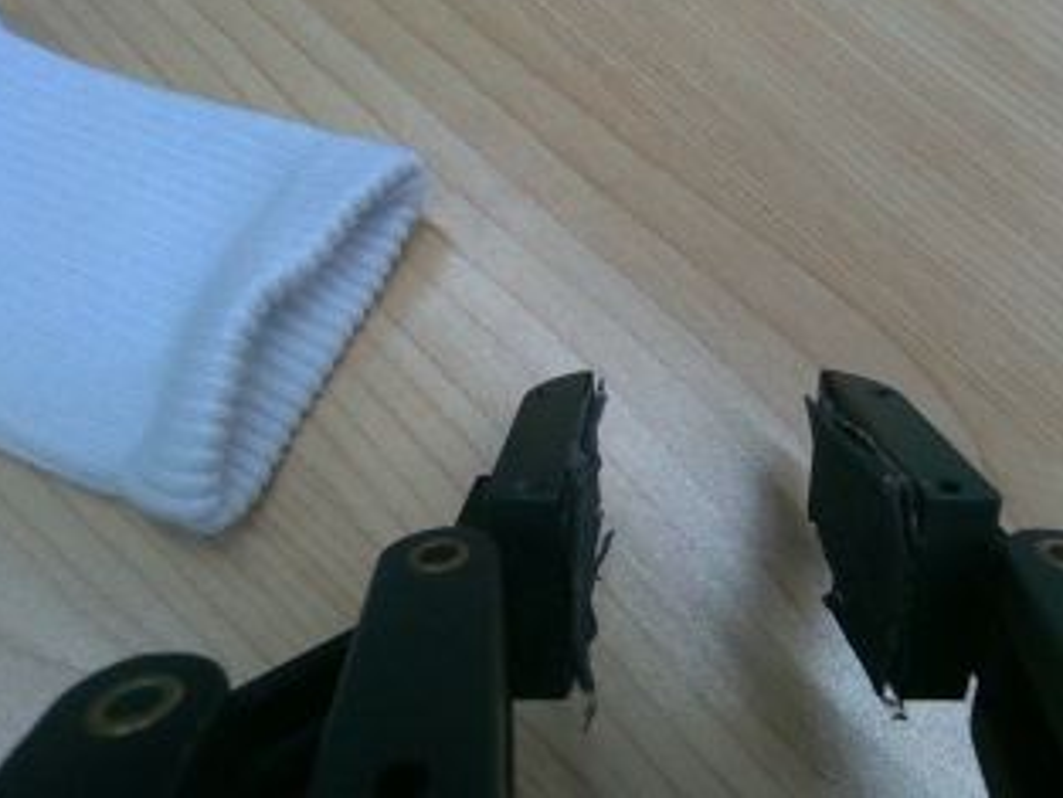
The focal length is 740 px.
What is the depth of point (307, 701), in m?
0.063
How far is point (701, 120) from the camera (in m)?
0.148
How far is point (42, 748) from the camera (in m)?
0.050
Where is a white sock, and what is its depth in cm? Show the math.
Pixel: (168, 229)
Edges: (35, 463), (172, 97)
Size in pixels = √((172 − 35)² + (463 − 97)²) = 391 px
Actual size ≈ 7.0 cm
Depth = focal length × actual size / size in pixels = 740 × 7.0 / 391 = 13.2 cm
